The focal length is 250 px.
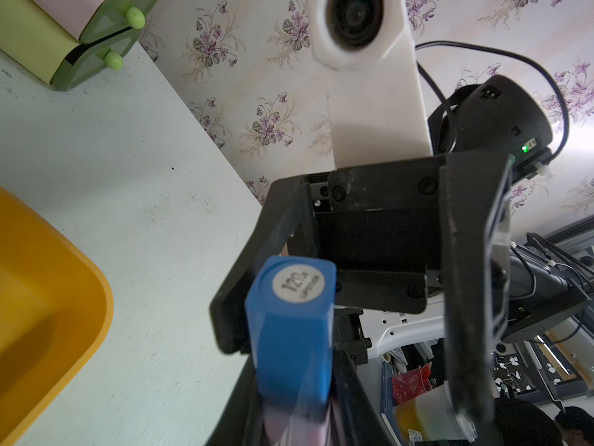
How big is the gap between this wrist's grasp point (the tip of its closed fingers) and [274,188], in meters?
0.071

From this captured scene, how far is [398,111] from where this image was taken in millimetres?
109

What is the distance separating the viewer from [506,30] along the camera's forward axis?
46.9 cm

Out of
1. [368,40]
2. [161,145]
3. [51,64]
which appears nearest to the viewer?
[368,40]

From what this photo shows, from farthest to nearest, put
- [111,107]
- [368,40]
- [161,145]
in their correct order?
[161,145] → [111,107] → [368,40]

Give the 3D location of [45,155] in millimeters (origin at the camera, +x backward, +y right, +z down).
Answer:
(-298, -283, -72)

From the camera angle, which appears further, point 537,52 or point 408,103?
point 537,52

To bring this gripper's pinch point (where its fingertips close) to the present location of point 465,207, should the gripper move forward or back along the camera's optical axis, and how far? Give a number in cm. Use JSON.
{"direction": "back", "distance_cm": 2.0}

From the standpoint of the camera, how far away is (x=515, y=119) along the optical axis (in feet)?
0.501

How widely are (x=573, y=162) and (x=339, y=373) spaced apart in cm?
77.5

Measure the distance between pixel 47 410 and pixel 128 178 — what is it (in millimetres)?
257

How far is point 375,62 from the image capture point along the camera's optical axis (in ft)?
0.333

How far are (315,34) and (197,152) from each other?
48.2cm

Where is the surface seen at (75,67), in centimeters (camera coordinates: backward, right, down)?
(-32.4, -27.3, -18.1)

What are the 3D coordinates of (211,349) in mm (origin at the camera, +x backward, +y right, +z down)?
(-349, -114, 161)

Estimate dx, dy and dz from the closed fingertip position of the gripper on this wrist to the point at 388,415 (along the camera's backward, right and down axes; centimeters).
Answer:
(-54.2, 23.4, 41.5)

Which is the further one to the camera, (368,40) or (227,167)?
(227,167)

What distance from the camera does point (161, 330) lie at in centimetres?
30.8

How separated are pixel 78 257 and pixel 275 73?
52.2cm

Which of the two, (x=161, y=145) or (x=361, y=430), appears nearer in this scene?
(x=361, y=430)

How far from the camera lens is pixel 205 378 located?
0.324m

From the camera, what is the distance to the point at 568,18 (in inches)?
17.39

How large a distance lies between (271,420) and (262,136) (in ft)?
2.072

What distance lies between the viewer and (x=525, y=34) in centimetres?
46.4

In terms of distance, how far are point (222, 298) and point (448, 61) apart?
2.128ft

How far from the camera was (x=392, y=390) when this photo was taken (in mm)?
722

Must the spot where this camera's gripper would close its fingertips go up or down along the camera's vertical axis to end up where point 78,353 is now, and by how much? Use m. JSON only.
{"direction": "down", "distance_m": 0.042}
